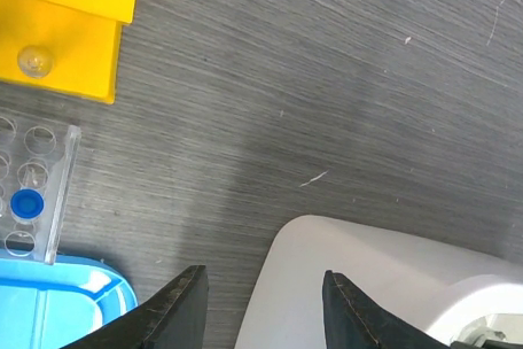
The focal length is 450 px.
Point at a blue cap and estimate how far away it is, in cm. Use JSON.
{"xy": [25, 203], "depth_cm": 19.0}
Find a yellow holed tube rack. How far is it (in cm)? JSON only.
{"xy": [25, 16], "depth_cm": 22.5}
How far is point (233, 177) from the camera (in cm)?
31.2
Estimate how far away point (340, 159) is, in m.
0.34
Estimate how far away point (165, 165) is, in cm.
29.1
